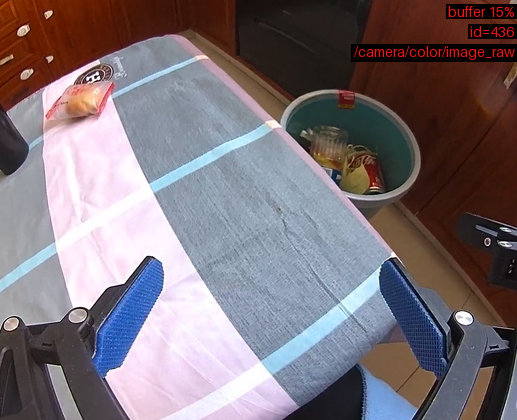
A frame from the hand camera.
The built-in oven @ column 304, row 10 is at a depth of 0.610 m.
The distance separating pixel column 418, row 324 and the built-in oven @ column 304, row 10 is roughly 0.813 m.
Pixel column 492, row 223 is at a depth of 0.117 m.
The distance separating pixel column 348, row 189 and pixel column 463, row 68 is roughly 0.357 m.
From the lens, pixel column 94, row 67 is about 0.393 m away.
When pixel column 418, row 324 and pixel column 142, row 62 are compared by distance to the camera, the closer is pixel column 418, row 324.
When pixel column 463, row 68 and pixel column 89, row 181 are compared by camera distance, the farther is pixel column 463, row 68.
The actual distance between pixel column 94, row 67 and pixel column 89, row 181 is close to 0.286 m.
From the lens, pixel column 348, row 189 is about 0.404 m away.
